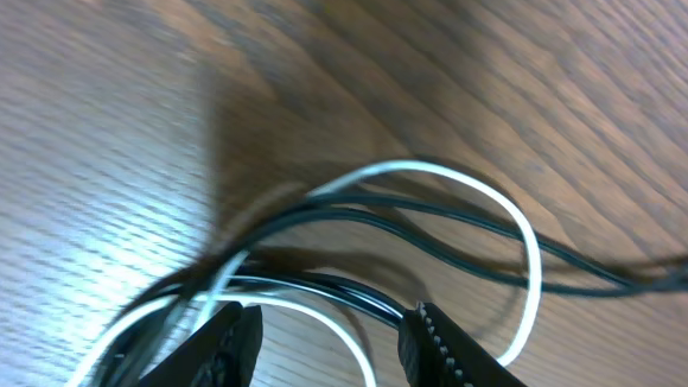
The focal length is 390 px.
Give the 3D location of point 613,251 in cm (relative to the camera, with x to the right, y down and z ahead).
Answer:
(12.5, 2.7, 18.1)

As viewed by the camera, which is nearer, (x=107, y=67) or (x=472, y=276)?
(x=107, y=67)

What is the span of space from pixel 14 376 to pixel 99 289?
40 millimetres

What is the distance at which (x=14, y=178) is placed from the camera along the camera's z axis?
116 millimetres

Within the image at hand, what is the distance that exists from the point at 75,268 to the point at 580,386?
22.5 centimetres

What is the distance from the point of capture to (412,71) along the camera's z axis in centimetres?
14.3

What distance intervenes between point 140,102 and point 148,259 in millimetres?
53

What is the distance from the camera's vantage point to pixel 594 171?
0.171 metres

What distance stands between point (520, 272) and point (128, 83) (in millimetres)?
168

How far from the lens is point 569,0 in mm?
154

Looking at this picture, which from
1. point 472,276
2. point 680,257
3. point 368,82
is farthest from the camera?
point 680,257

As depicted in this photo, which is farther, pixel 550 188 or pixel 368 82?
pixel 550 188

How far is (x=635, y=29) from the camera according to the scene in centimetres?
16.4

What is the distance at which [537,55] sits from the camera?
6.08 inches

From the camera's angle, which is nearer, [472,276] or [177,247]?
[177,247]

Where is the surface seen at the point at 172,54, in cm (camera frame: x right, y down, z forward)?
(-5.5, -4.5, 12.2)

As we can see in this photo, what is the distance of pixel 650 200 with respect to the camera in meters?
0.181

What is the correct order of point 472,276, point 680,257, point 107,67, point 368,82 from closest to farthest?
point 107,67, point 368,82, point 472,276, point 680,257

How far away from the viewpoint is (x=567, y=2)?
154mm

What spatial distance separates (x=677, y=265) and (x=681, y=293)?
1.6 cm

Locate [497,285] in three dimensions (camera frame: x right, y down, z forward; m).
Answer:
(0.066, 0.040, 0.168)

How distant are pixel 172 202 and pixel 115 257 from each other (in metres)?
0.026

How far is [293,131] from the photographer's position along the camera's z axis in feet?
0.444
